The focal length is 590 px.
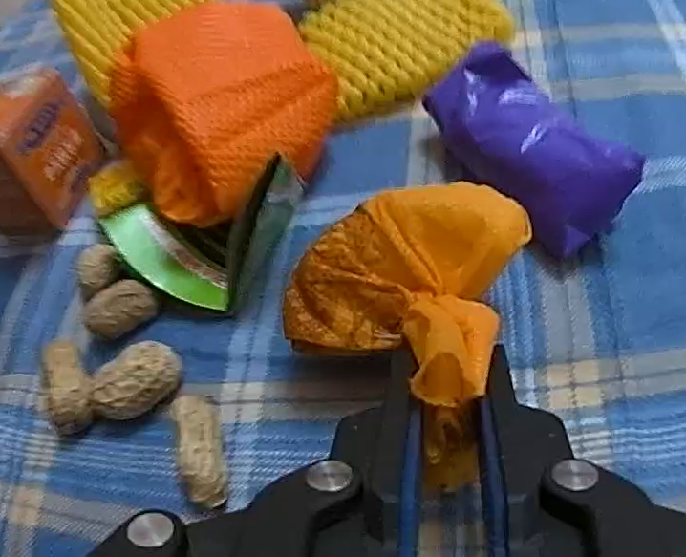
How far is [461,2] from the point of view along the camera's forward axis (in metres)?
0.216

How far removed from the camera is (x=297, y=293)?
143 millimetres

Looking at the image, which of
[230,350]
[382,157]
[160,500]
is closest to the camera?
[160,500]

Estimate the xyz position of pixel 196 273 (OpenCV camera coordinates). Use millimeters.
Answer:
(-46, -1, 179)

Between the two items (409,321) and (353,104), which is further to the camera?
(353,104)

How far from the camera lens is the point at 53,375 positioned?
0.529ft

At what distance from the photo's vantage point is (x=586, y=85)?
0.194m

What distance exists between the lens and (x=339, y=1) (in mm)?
224

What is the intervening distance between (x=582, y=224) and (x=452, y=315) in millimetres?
54

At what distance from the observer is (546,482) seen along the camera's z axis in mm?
78

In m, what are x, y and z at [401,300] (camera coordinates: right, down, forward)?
(0.013, 0.005, 0.130)

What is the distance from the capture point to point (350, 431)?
0.098 meters

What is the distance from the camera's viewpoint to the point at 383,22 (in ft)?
0.707

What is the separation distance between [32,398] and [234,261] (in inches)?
3.50

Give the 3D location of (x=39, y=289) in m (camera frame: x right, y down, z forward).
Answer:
(-0.117, 0.007, 0.204)

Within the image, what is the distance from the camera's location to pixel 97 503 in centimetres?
14.8

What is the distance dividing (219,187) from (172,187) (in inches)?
0.65

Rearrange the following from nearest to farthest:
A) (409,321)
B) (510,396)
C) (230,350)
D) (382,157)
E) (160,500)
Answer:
(510,396) → (409,321) → (160,500) → (230,350) → (382,157)

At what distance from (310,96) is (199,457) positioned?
0.115 m

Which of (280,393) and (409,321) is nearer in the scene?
(409,321)

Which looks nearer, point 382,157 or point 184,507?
point 184,507

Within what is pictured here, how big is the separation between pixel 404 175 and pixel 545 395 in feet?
0.289
